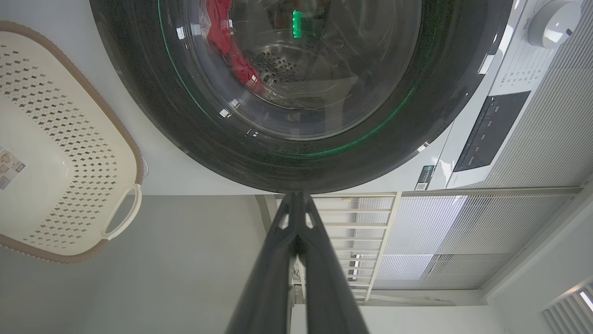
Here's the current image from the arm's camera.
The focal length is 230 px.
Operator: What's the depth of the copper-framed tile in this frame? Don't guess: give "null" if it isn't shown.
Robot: null
Operator: Give the pixel coordinates of a door. Don't guess: give "null" if it isn't shown.
Robot: (153, 116)
Operator: Depth reading at the spot at pixel (397, 176)?
Robot: It's 18.2 inches away.
Operator: Give the pixel coordinates of a control panel. Don't guess: give "null" if it isn't shown.
Robot: (490, 129)
Operator: Find the basket and give the pixel. Don't guess: give "null" if it isn't shown.
Robot: (93, 153)
Operator: Tell me which of the spot at pixel (148, 185) and the spot at pixel (141, 75) sits nearer to the lens.
Robot: It looks like the spot at pixel (141, 75) is nearer.
